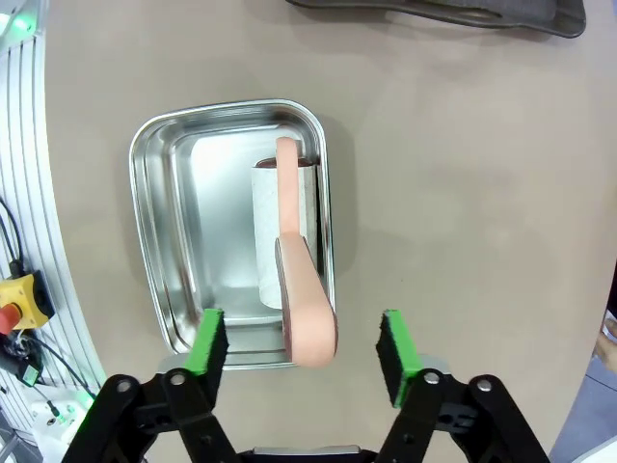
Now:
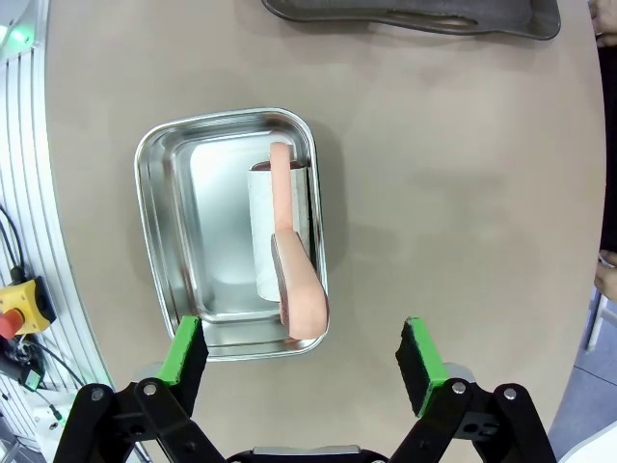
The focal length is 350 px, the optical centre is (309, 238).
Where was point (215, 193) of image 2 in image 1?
[217, 191]
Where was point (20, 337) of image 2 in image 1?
[18, 331]
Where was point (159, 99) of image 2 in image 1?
[159, 89]
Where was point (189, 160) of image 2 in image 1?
[189, 155]
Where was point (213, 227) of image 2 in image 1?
[214, 227]
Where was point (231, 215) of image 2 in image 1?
[234, 215]
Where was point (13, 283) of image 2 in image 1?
[12, 277]
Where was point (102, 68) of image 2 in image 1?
[101, 56]
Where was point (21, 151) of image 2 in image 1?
[21, 143]
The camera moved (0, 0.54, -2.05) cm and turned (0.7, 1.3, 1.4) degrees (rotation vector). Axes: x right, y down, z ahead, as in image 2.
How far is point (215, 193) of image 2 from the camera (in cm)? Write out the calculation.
Match in image 1: (217, 191)
Lens distortion: small
Without the rotation = (217, 191) rotated by (-0.7, -1.3, -1.4) degrees = (208, 197)
Shift in x = 208 - 215 = -7 px, too small to triangulate
Estimated depth ~ 28.5 cm
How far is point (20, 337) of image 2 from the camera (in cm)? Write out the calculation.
Match in image 1: (18, 331)
Lens distortion: too large to triangulate
Estimated depth ~ 44.2 cm
